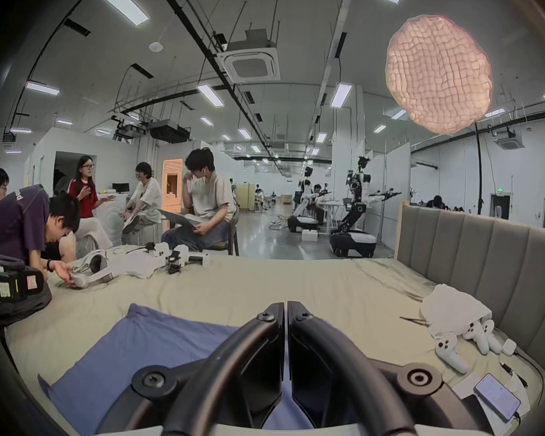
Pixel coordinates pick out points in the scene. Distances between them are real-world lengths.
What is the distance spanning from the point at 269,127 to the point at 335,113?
10.194 feet

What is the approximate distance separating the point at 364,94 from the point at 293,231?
18.385 feet

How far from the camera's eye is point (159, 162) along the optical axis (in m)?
6.70

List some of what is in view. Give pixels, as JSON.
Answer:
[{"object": "grey padded headboard", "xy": [490, 264]}]

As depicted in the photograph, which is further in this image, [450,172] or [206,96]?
[450,172]

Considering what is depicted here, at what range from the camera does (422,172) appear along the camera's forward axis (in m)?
6.30

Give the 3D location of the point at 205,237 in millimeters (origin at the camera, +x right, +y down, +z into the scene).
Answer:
(-517, 146, 1373)

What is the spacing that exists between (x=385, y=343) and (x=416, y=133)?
8.70 metres

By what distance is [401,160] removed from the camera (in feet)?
7.63

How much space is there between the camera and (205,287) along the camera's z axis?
0.69 meters

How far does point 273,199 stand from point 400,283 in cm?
672.2

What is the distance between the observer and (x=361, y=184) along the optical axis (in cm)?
238.0

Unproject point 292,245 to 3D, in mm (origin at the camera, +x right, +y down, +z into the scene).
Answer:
(349, 484, 3178)

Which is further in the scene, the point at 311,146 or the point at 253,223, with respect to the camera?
the point at 311,146

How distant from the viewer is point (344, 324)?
466 mm

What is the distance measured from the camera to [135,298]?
51.9 centimetres

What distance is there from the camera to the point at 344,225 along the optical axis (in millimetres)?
2660

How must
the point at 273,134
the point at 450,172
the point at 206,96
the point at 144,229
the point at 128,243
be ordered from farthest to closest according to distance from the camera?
the point at 273,134 → the point at 450,172 → the point at 206,96 → the point at 144,229 → the point at 128,243
